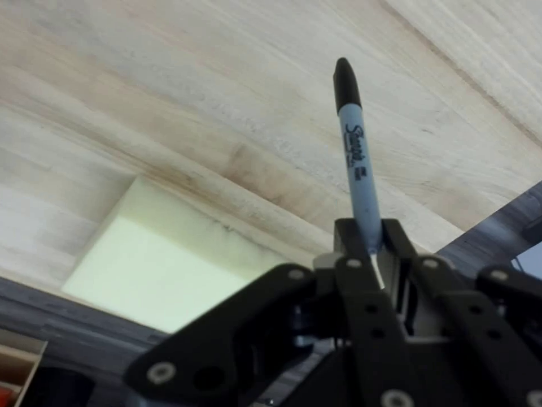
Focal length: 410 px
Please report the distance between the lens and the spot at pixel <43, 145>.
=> That's 0.38 meters.
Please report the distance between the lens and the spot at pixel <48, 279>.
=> That's 0.51 meters.
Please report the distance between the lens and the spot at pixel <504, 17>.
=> That's 0.28 meters.
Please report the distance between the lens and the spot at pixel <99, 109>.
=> That's 0.35 meters.
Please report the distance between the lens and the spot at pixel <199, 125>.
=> That's 0.35 meters.
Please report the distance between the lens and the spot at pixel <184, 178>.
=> That's 0.39 meters.
